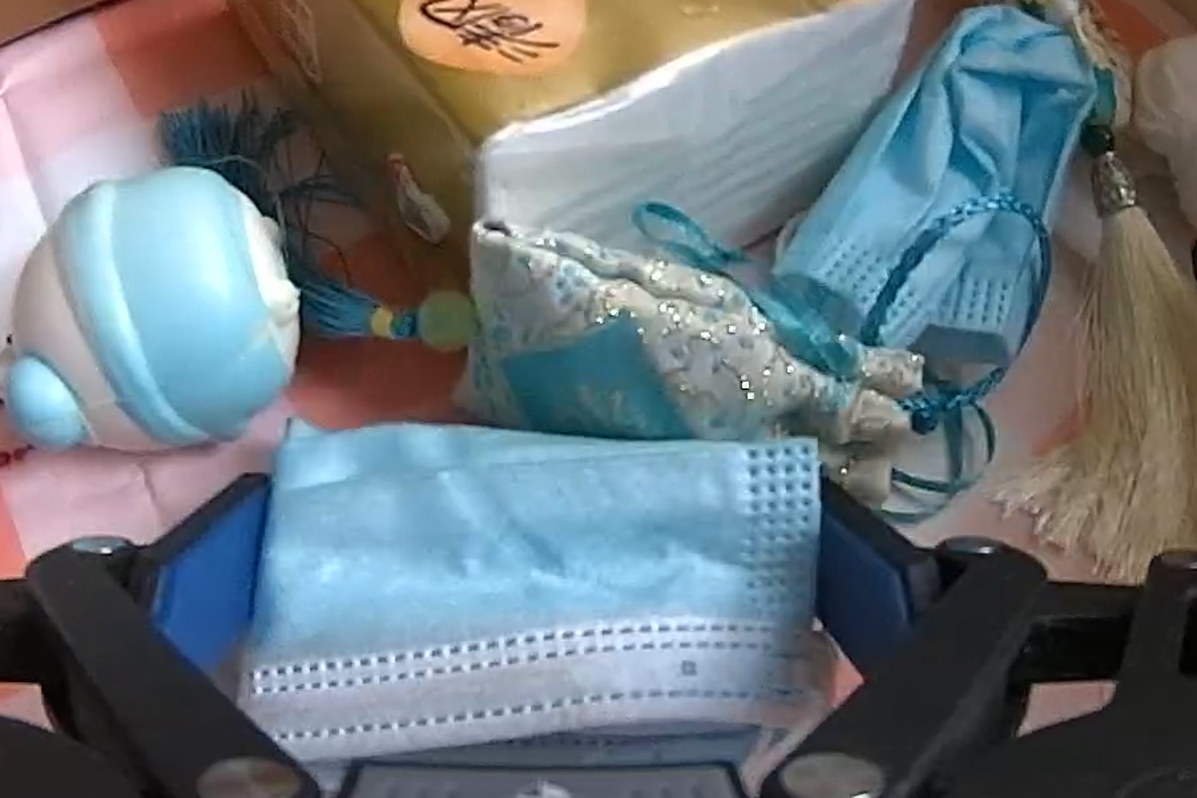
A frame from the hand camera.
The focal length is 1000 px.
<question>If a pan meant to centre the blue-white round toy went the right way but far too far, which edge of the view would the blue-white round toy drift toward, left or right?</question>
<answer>right</answer>
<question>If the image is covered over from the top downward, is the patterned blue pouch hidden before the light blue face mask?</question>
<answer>yes</answer>
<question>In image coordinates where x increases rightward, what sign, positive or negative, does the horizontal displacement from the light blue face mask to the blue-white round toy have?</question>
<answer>negative</answer>
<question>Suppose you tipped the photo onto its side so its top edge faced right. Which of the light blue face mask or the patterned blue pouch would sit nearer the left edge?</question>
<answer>the light blue face mask</answer>
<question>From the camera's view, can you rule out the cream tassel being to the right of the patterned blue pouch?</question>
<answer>no</answer>
